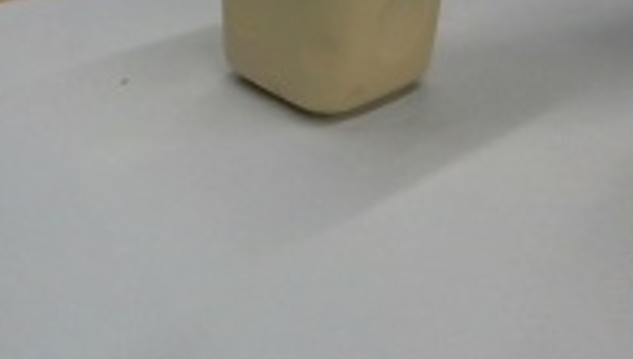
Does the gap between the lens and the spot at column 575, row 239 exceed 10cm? yes
